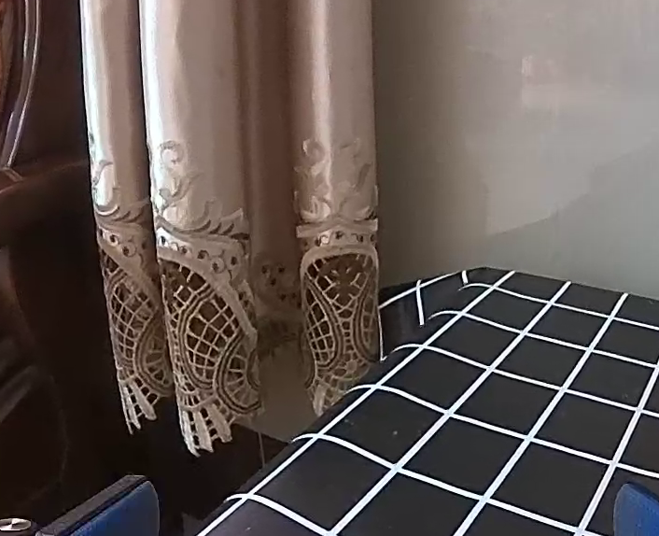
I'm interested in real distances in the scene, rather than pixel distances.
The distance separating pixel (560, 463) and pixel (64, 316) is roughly forty-five centimetres.
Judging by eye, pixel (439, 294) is forty-seven centimetres from the camera.
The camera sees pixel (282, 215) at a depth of fifty-two centimetres.
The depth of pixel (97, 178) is forty-eight centimetres.
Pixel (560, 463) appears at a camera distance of twenty-seven centimetres.
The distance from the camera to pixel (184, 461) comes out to fifty-five centimetres.
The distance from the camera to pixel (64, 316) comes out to fifty-seven centimetres.
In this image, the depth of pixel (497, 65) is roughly forty-eight centimetres.
